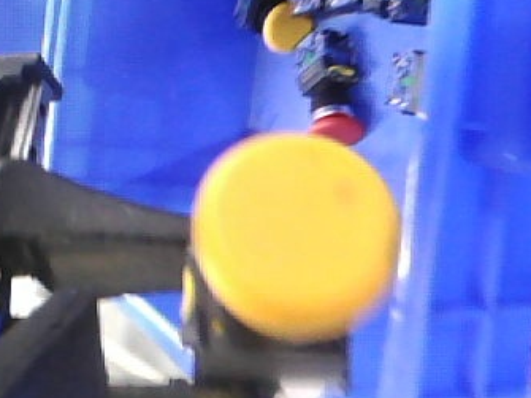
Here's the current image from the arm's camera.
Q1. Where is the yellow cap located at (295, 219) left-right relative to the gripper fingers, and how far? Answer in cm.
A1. 0.5 centimeters left

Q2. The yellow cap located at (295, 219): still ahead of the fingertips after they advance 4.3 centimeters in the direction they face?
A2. No

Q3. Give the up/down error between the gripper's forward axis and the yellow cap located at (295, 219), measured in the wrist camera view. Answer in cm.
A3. 0.3 centimeters up

